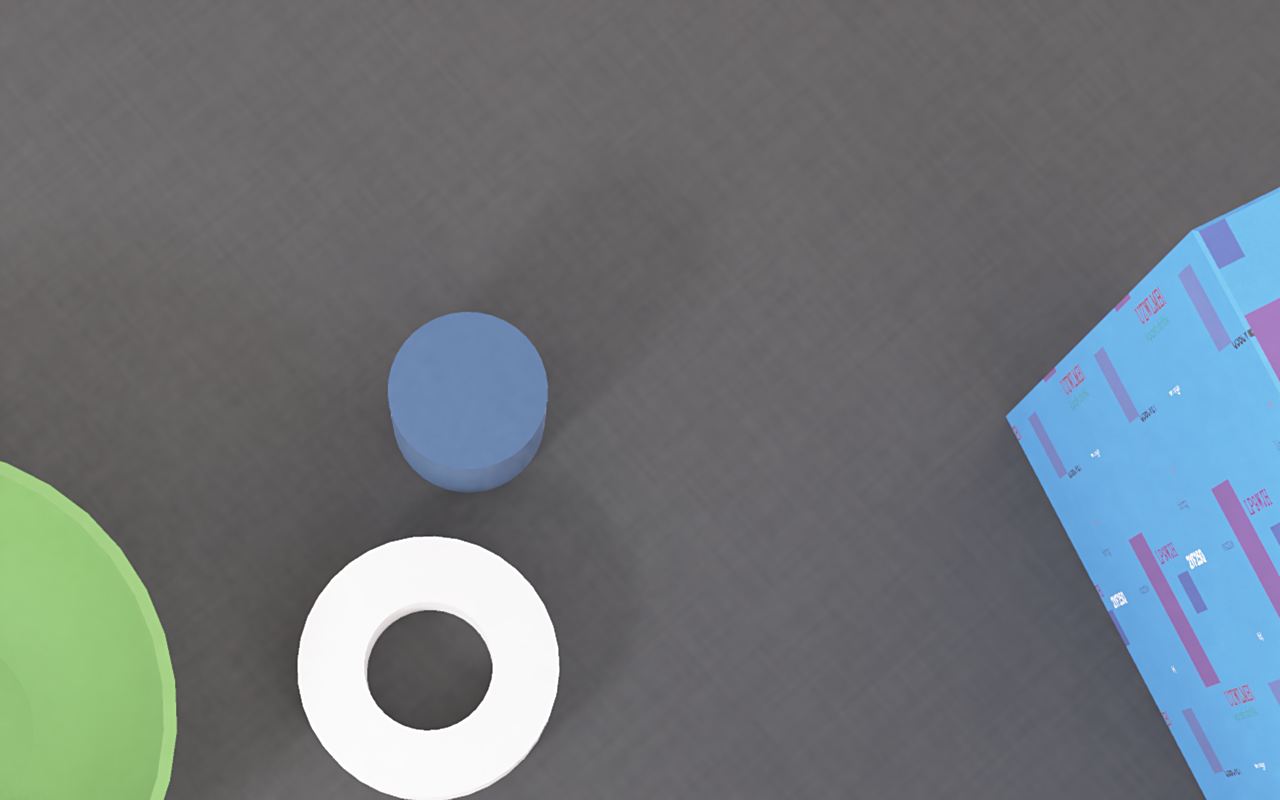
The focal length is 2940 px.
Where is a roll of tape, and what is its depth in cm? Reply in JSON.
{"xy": [398, 594], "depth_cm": 73.0}
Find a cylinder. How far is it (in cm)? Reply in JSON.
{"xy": [468, 401], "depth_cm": 71.9}
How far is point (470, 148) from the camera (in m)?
0.771
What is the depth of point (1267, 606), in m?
0.626
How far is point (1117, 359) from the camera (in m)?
0.647
